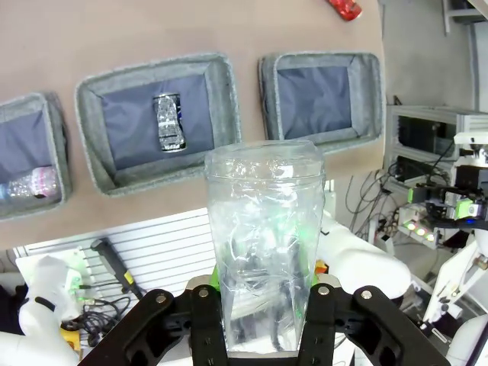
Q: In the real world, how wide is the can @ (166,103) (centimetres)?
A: 4.3 cm.
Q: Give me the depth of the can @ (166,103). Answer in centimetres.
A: 47.6 cm.
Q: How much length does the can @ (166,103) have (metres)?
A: 0.109 m.
